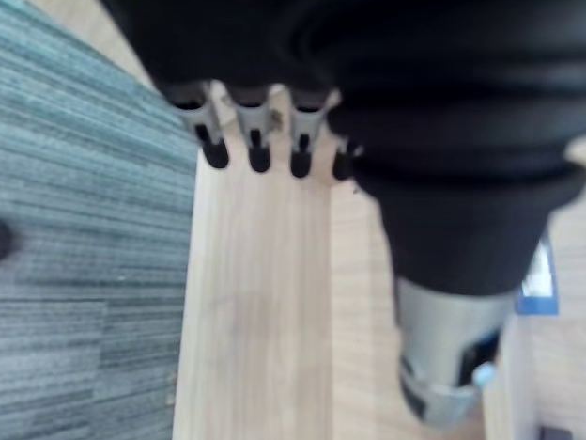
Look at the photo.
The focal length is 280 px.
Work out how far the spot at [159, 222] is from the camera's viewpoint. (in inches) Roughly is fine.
18 in
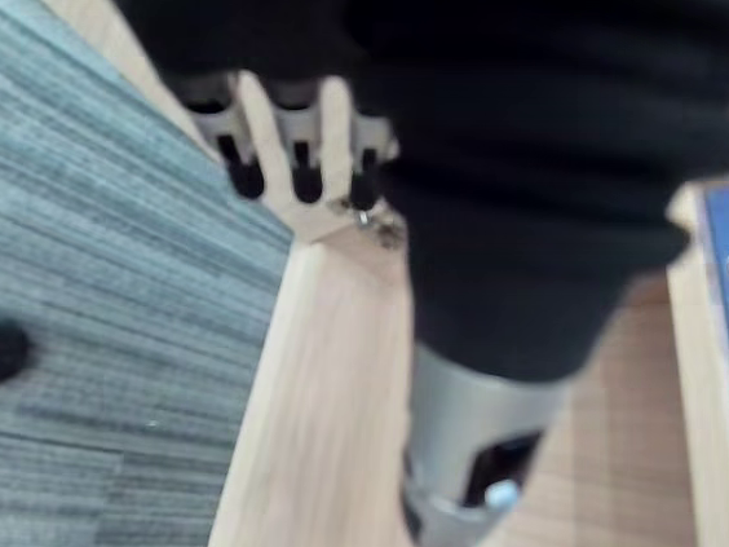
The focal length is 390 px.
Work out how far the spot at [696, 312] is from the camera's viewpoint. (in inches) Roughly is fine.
8 in
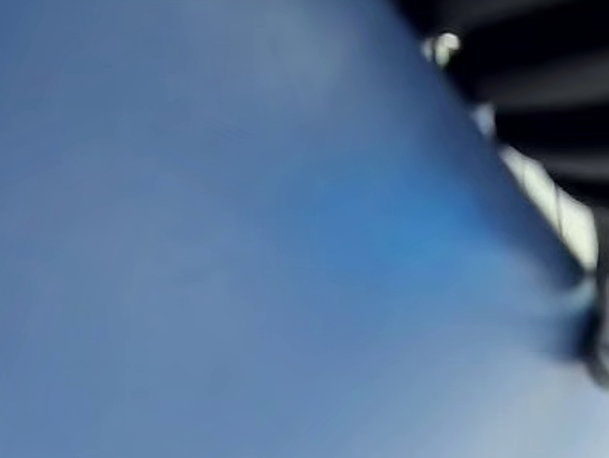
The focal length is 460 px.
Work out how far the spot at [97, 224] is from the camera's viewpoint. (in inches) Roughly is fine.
3 in
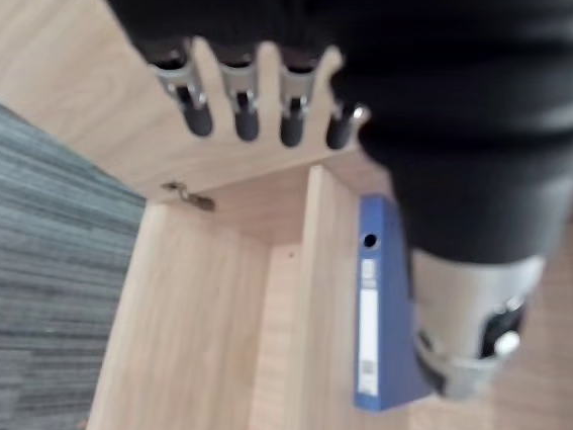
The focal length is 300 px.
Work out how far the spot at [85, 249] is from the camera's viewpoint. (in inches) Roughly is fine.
22 in
